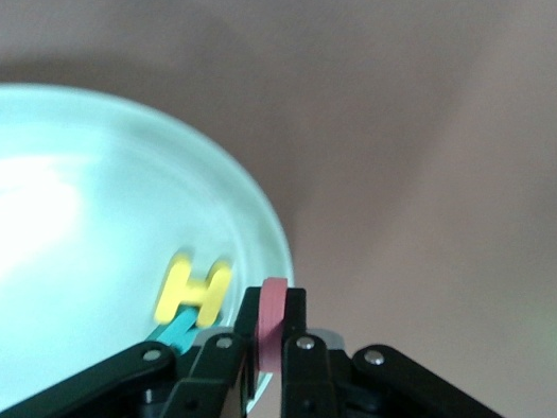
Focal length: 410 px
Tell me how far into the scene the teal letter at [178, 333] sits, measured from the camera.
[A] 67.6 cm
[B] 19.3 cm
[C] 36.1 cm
[B] 19.3 cm
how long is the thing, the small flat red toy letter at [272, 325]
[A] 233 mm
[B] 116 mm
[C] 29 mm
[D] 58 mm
[C] 29 mm
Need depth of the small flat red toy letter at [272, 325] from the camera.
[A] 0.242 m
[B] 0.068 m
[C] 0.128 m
[C] 0.128 m
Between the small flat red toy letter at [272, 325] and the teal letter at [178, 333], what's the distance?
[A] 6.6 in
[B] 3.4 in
[B] 3.4 in
